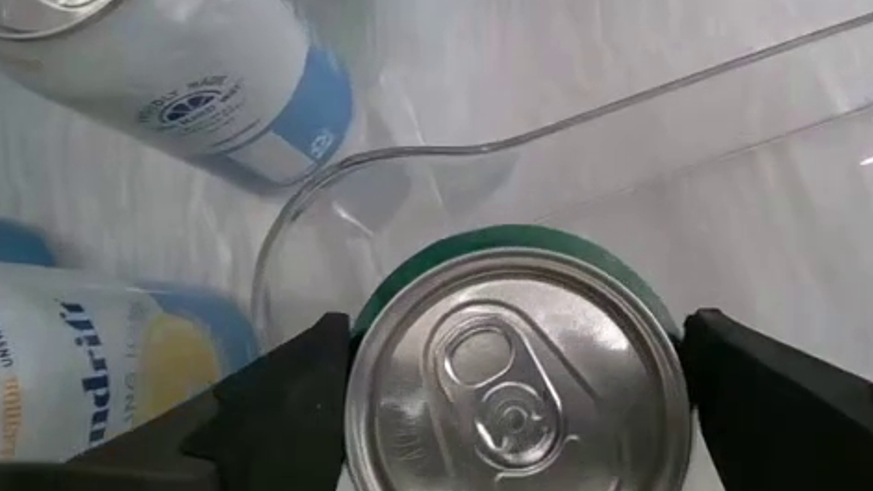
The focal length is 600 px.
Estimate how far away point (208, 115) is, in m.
0.152
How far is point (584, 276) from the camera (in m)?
0.094
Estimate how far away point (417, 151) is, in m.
0.230
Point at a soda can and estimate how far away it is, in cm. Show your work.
Position in the image: (519, 428)
Opposite edges: (347, 394), (686, 394)
Size in the image = 686 - 347 = 339 px
Physical size ≈ 5.2 cm
Depth = focal length × physical size / size in the image = 600 × 5.2 / 339 = 9.2 cm
